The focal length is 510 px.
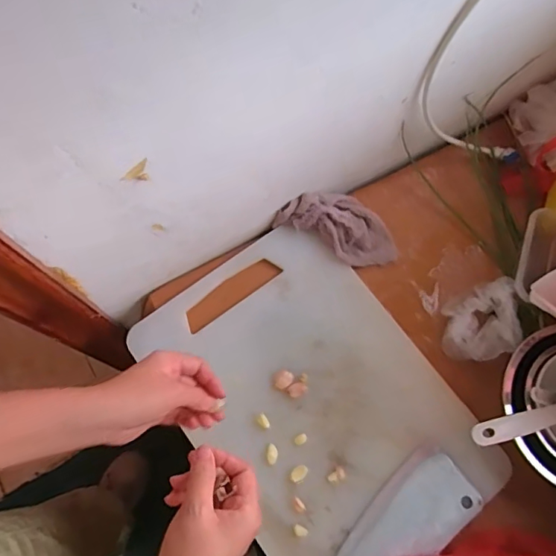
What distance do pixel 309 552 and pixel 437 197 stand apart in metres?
0.457

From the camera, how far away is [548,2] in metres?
0.503

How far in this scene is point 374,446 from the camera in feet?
1.825

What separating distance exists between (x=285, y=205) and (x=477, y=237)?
0.849ft

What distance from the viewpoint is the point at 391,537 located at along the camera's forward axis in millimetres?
527

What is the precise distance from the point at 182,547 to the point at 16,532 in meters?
0.436

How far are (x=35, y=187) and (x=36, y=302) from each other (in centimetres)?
14.1

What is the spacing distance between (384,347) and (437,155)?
0.280 metres

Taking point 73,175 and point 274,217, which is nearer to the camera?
point 73,175

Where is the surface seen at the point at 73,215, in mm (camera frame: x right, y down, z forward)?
(-162, -49, 403)

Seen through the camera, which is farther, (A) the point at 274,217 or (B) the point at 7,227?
(A) the point at 274,217

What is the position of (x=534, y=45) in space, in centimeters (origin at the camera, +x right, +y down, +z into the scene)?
(28.9, -26.1, 57.4)

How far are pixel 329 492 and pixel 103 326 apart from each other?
313mm

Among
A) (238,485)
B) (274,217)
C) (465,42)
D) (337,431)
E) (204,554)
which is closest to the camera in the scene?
(204,554)

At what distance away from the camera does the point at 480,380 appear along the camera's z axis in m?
0.570

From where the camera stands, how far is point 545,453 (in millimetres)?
514

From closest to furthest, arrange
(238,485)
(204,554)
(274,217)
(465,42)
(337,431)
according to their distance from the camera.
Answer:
1. (204,554)
2. (238,485)
3. (465,42)
4. (337,431)
5. (274,217)

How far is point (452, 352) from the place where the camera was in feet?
1.929

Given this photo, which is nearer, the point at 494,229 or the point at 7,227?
the point at 7,227

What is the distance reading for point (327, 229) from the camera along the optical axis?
0.612 m

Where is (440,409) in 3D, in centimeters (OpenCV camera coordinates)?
(18.0, 14.6, 56.5)

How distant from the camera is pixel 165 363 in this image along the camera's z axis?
464 millimetres

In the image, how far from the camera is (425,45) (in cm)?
45.2
